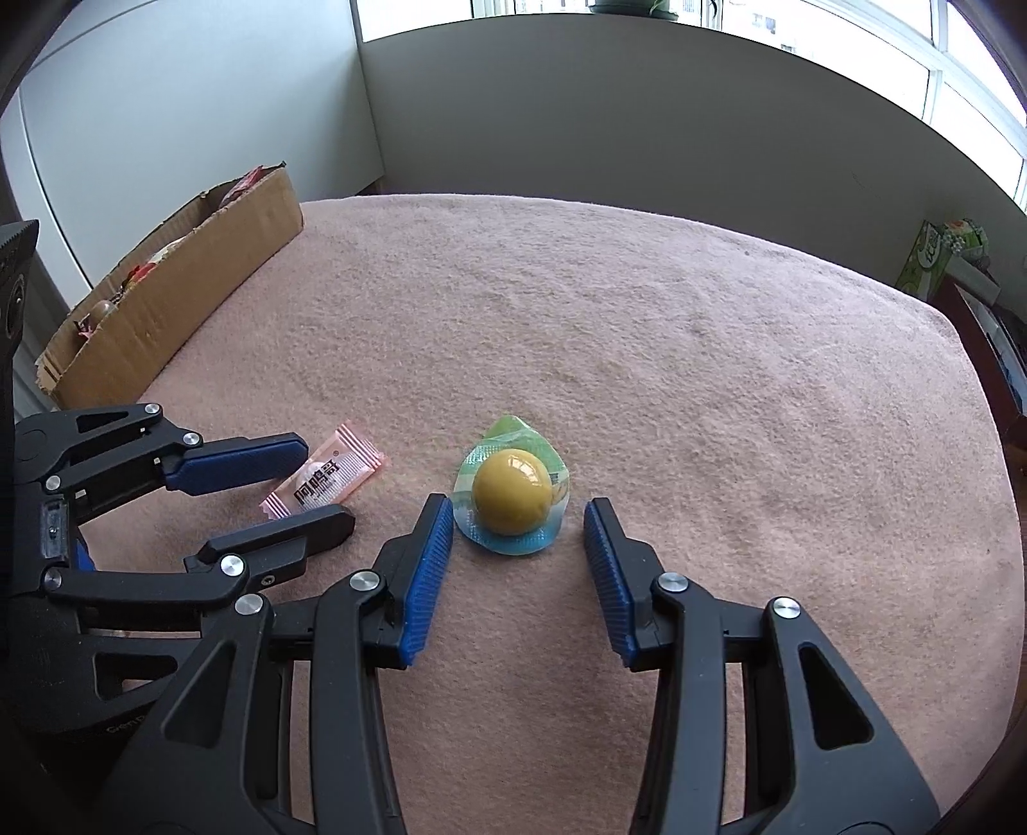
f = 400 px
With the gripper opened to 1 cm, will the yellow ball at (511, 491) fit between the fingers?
No
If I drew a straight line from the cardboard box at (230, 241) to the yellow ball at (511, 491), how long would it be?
26.6 cm
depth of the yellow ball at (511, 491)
11.2 cm
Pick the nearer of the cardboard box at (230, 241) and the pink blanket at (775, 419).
The pink blanket
